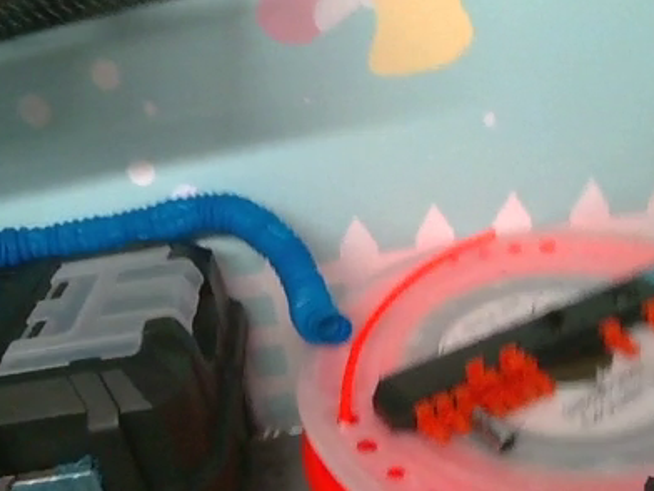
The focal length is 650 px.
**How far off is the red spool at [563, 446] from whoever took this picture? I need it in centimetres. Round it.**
31 centimeters.

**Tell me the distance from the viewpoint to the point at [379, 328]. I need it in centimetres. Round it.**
40 centimeters.

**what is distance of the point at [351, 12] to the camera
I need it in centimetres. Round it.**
42 centimeters.

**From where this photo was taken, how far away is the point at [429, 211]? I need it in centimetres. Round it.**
49 centimeters.

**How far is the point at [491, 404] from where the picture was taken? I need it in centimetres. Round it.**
33 centimeters.

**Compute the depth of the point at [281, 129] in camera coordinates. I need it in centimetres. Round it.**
45 centimeters.

